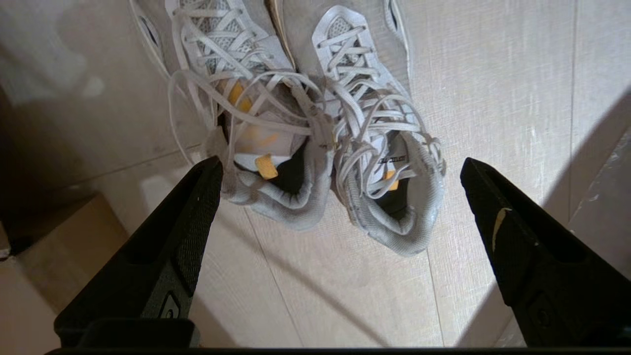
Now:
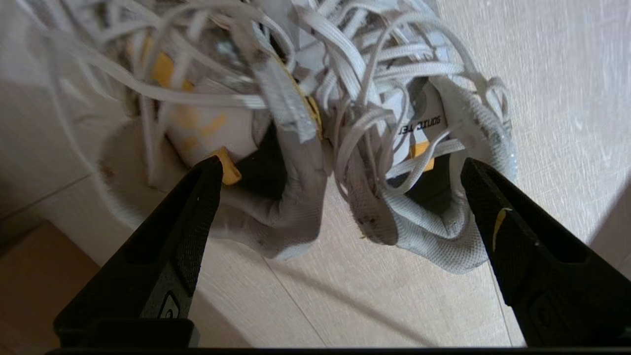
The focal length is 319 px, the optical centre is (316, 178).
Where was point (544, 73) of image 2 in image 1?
[477, 138]
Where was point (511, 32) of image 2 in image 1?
[458, 109]
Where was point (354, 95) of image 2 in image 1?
[355, 135]
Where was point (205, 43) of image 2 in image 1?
[275, 91]
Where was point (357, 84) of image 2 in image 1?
[358, 129]
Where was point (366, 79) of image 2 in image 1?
[364, 127]
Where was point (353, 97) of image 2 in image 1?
[354, 136]
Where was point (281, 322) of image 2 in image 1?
[263, 305]
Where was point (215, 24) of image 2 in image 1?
[283, 83]
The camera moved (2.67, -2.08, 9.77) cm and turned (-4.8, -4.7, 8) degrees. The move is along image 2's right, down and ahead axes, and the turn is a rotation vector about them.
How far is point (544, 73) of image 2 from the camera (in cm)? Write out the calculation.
In image 1: (477, 138)
Lens distortion: small
With the camera's turn undone = (477, 138) rotated by (4.8, 4.7, -8) degrees = (505, 83)
Shift in x = 505 − 544 = -39 px
Pixels from centre = 505 − 316 = 189 px
Depth = (focal length × move right − pixels from centre × move ahead) ÷ shift = (319 × 2.67 − 189 × 9.77) ÷ (-39) = (851.73 − 1846.53) ÷ (-39) = -994.8 ÷ (-39) = 25.5 cm
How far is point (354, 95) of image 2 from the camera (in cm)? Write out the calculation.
In image 1: (355, 135)
Lens distortion: small
With the camera's turn undone = (355, 135) rotated by (4.8, 4.7, -8) degrees = (374, 100)
Shift in x = 374 − 354 = 20 px
Pixels from centre = 374 − 316 = 58 px
Depth = (focal length × move right − pixels from centre × move ahead) ÷ shift = (319 × 2.67 − 58 × 9.77) ÷ 20 = (851.73 − 566.66) ÷ 20 = 285.07 ÷ 20 = 14.3 cm
